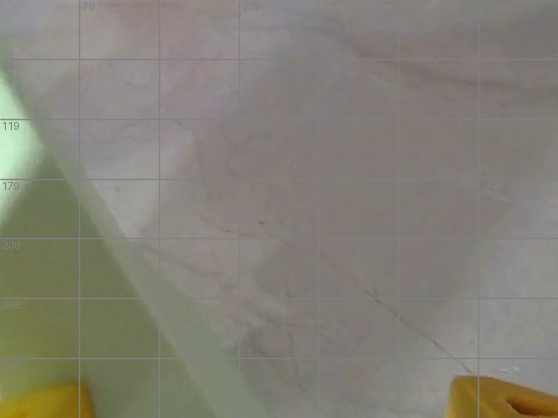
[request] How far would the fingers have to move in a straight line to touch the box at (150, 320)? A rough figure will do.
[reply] 2 centimetres.
